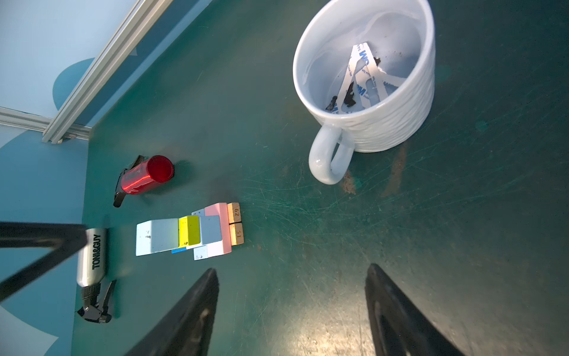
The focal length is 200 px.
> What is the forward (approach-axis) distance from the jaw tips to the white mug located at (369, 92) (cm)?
Approx. 14.3cm
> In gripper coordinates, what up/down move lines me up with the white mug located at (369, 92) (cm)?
Up by 5.6cm
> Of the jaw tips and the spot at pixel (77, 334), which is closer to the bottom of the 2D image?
The spot at pixel (77, 334)
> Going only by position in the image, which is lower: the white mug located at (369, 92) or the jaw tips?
The jaw tips
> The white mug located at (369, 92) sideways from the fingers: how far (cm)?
Right by 8.5cm
